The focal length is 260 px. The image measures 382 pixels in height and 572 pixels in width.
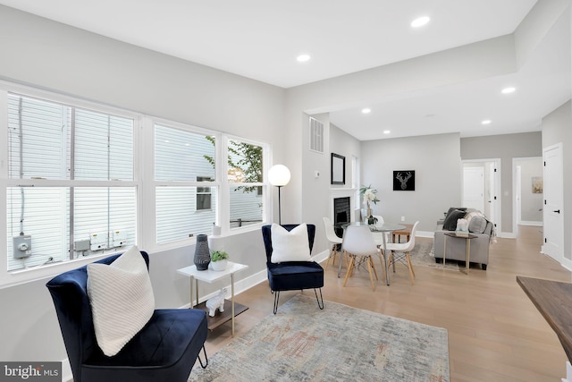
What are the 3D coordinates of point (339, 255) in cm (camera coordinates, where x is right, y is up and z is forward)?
(101, -122, 495)

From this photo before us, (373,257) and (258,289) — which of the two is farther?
(373,257)

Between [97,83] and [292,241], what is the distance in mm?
2294

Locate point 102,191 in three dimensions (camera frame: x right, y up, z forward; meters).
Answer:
(-1.57, -0.01, 2.23)

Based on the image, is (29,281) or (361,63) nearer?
(29,281)

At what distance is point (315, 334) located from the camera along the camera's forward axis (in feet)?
7.71

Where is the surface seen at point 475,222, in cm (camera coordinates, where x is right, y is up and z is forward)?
(313, -52, 431)

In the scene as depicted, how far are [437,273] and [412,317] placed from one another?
67.4 inches

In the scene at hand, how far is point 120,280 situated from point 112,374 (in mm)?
455

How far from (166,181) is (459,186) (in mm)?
6796

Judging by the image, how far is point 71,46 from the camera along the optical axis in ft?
6.48

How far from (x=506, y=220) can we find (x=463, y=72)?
575 centimetres

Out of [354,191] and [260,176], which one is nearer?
[260,176]

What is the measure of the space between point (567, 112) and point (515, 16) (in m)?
3.23

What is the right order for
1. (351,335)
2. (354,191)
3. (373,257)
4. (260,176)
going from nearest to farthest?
(351,335) < (260,176) < (373,257) < (354,191)

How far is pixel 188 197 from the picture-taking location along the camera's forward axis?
289 centimetres

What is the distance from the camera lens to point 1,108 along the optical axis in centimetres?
171

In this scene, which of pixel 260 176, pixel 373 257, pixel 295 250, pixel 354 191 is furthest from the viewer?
pixel 354 191

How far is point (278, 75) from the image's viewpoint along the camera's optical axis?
3428 mm

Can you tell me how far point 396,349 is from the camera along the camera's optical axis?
2.13 m

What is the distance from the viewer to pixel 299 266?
2881 mm

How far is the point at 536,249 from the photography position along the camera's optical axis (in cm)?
547

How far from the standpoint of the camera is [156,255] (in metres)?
2.49
